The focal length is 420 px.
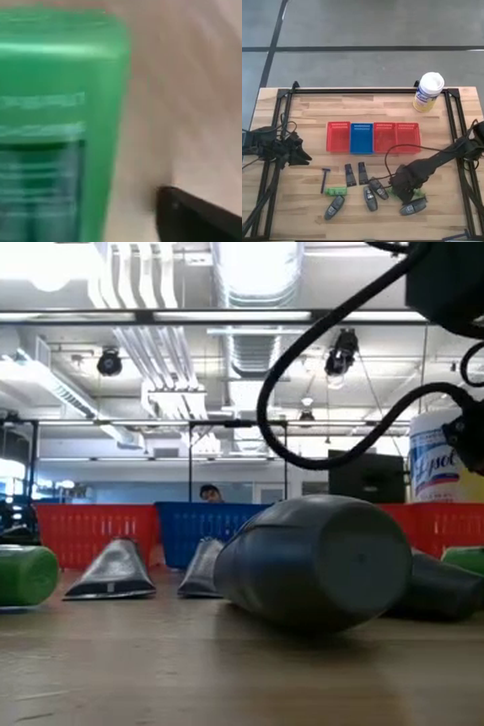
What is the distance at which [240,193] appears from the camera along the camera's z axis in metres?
0.116

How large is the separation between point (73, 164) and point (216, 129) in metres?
0.043

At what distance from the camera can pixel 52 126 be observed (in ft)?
0.228

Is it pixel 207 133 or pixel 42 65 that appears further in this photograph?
pixel 207 133

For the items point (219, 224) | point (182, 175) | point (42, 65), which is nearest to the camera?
point (42, 65)

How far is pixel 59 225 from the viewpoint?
79 millimetres

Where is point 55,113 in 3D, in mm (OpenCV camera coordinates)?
(-11, -1, 69)

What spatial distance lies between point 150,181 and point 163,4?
43 mm

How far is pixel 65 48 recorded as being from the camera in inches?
2.59

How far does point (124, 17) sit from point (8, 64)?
1.26 inches

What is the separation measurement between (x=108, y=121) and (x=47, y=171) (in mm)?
14

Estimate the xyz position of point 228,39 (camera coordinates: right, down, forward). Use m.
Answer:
(0.021, -0.017, 0.095)

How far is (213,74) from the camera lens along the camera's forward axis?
98 millimetres

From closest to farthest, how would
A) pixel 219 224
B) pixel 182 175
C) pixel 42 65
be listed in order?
pixel 42 65 < pixel 219 224 < pixel 182 175

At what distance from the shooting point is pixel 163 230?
0.352 feet

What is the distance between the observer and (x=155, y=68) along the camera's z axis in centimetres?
9.4

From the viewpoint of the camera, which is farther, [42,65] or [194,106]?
[194,106]

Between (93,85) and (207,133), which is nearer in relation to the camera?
(93,85)

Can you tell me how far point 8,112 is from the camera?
6.7 centimetres

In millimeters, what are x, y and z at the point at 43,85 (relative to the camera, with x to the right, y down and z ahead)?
(-12, -6, 66)

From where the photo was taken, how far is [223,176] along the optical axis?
112mm
